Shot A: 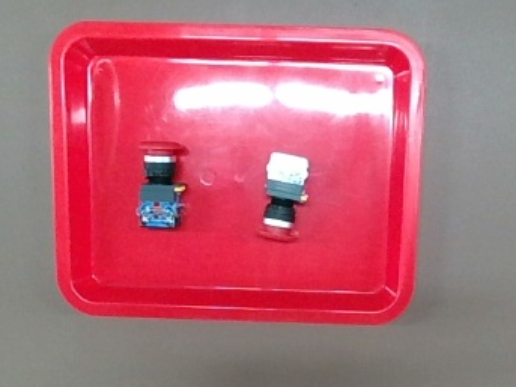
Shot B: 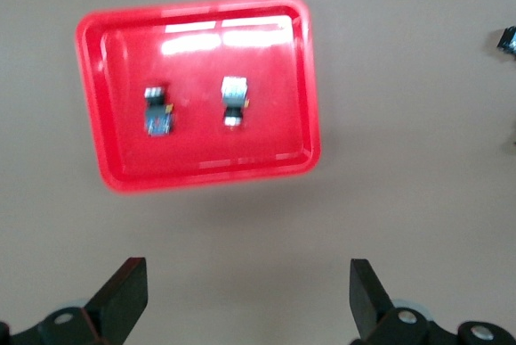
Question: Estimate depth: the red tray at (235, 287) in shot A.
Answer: ~22.5 in.

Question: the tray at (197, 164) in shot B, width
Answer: ~13.1 in.

